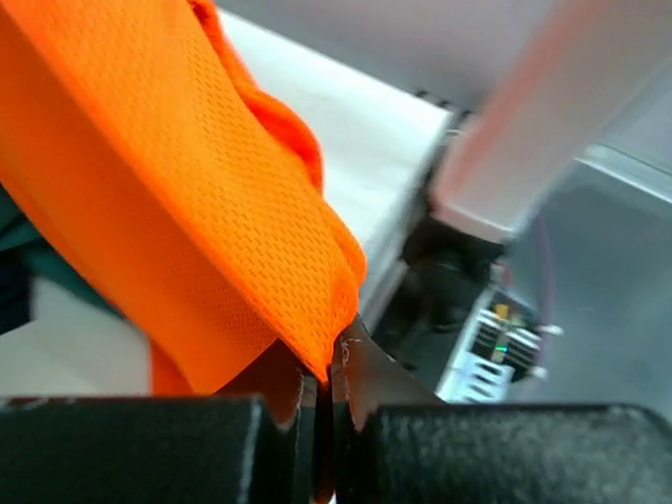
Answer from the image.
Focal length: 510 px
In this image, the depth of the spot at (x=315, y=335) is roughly 11.0 centimeters.
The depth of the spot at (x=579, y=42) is 21.1 centimeters.
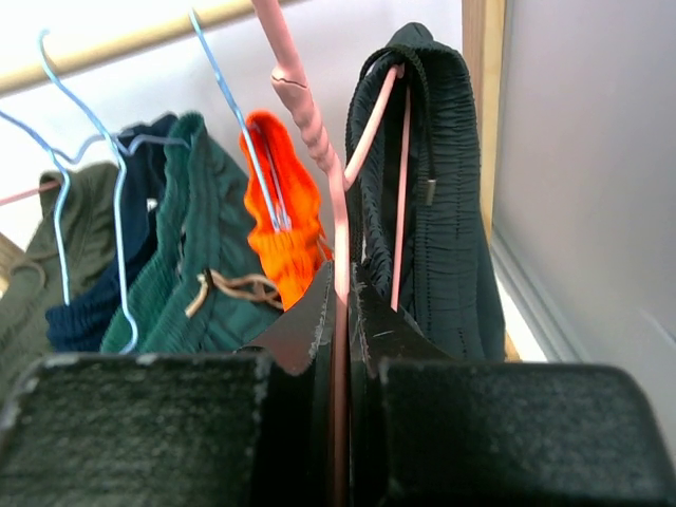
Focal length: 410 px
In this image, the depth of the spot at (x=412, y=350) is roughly 7.7 centimeters.
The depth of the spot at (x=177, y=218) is 38.7 centimeters.
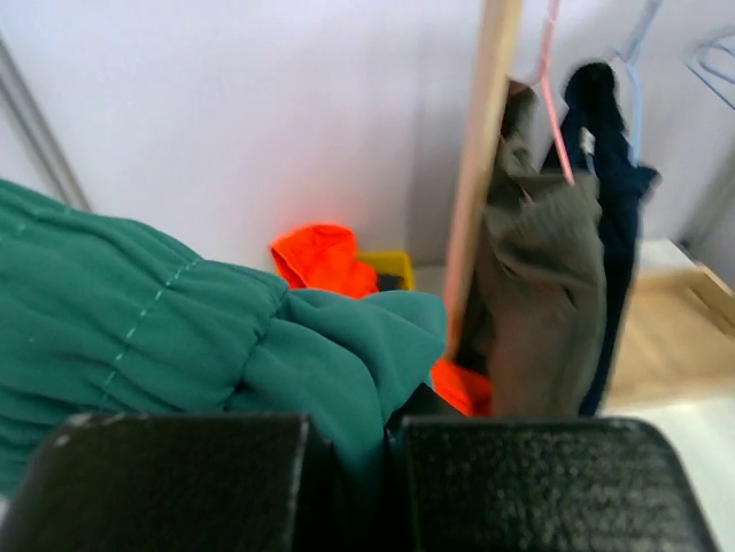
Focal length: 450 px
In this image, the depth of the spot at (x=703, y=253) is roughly 96.2 centimeters.
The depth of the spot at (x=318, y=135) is 69.3 centimeters.
